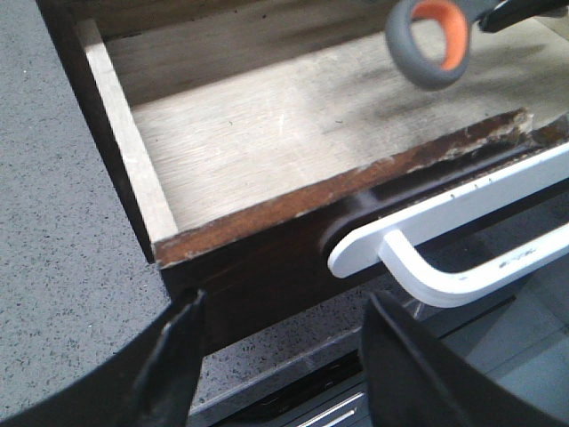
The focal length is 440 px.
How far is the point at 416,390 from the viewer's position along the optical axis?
0.078m

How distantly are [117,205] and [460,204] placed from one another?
0.957 feet

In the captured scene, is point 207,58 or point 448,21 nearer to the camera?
point 448,21

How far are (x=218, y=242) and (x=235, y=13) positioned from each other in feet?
0.871

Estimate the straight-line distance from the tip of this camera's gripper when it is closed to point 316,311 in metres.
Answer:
0.204

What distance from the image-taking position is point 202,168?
243 millimetres

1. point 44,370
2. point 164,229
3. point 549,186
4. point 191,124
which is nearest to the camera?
point 164,229

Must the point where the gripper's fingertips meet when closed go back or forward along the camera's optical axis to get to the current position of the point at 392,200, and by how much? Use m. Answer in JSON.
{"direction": "forward", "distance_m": 0.034}

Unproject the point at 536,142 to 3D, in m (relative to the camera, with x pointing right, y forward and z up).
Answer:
(0.099, 0.173, 0.021)

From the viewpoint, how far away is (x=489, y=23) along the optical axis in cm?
22.2

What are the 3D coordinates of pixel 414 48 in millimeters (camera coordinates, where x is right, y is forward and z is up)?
(54, 182, 61)

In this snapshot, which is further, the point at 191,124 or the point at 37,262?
the point at 37,262

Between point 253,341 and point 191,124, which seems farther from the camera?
point 253,341

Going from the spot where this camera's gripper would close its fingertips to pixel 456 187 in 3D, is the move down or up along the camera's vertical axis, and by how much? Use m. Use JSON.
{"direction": "up", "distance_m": 0.036}

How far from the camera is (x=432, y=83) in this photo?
0.189 metres

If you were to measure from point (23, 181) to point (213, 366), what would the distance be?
24.3 cm

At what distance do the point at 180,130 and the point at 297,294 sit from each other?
0.135 m

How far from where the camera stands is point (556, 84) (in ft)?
0.958

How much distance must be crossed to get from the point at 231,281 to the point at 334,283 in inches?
2.18

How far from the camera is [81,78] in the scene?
209 millimetres

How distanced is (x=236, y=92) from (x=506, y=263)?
19.2 cm

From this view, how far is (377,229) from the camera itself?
5.96 inches

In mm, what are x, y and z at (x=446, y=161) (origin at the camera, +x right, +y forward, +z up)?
(54, 148, 12)

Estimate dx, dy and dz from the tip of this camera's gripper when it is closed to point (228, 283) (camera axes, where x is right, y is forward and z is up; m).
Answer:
(-0.018, 0.024, 0.005)

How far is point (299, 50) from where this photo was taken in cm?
31.3

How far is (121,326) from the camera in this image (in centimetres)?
30.3

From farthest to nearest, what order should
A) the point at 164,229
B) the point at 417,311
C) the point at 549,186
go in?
the point at 417,311 → the point at 549,186 → the point at 164,229
